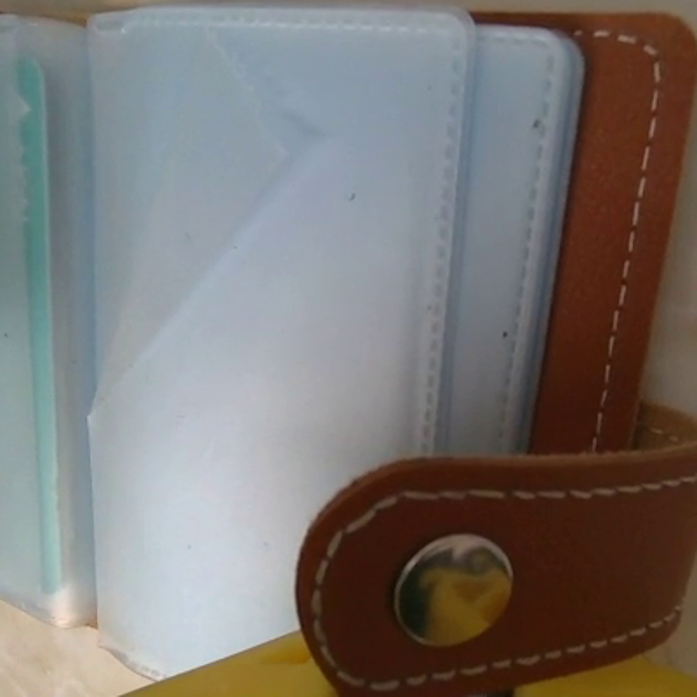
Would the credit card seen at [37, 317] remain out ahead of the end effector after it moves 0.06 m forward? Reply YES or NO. NO
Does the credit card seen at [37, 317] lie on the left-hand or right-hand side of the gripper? left
